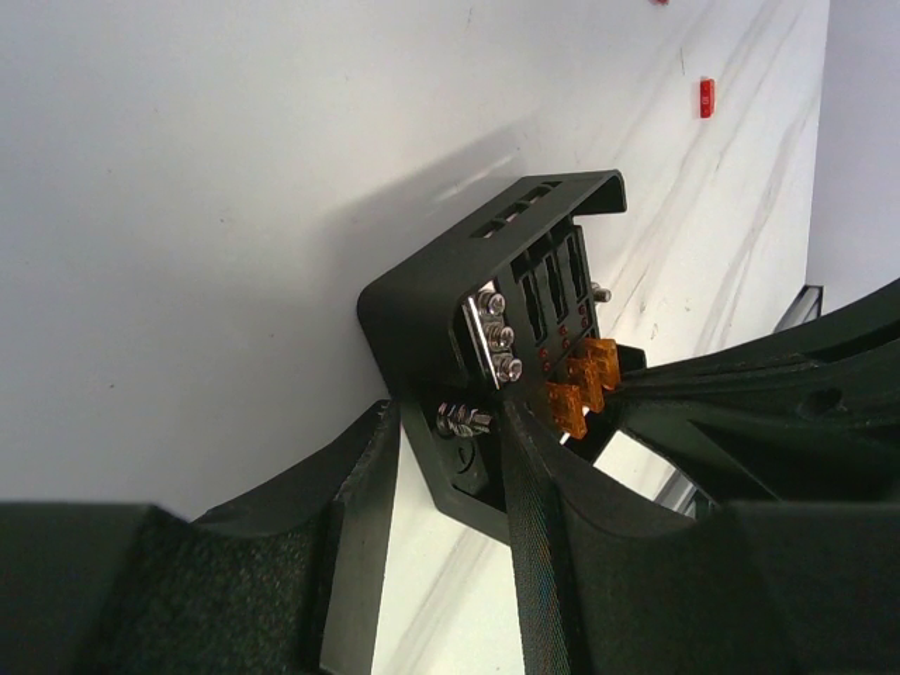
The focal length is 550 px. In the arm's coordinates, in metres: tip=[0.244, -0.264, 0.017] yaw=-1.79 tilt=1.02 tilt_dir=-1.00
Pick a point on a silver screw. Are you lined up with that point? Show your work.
Silver screw: pixel (601, 294)
Where the gripper would land if lowered vertically: (426, 406)
Gap right in the image ≈ 0.064 m
Gap up in the image ≈ 0.025 m
Image right, in the arm's axes = (cos(yaw), sin(yaw)) = (cos(-1.79), sin(-1.79)) = (-0.217, -0.976)
Image up, in the arm's axes = (-sin(yaw), cos(yaw)) = (0.976, -0.217)
Move = gap right × image right + gap up × image up = 0.064 × (-0.217, -0.976) + 0.025 × (0.976, -0.217) = (0.011, -0.068) m
Goal = tip + move = (0.244, -0.264) + (0.011, -0.068) = (0.255, -0.332) m
Distance to move = √(0.011² + (-0.068)²) = 0.069 m
Lined up (within 0.02 m)? 0.069 ≥ 0.02, so no
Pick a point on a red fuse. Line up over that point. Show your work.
Red fuse: pixel (708, 85)
Where the gripper would land if lowered vertically: (426, 406)
Gap right in the image ≈ 0.218 m
Gap up in the image ≈ 0.116 m
Image right, in the arm's axes = (cos(yaw), sin(yaw)) = (cos(-1.79), sin(-1.79)) = (-0.217, -0.976)
Image up, in the arm's axes = (-sin(yaw), cos(yaw)) = (0.976, -0.217)
Move = gap right × image right + gap up × image up = 0.218 × (-0.217, -0.976) + 0.116 × (0.976, -0.217) = (0.066, -0.238) m
Goal = tip + move = (0.244, -0.264) + (0.066, -0.238) = (0.310, -0.502) m
Distance to move = √(0.066² + (-0.238)²) = 0.247 m
Lined up already (within 0.02 m)? 0.247 ≥ 0.02, so no
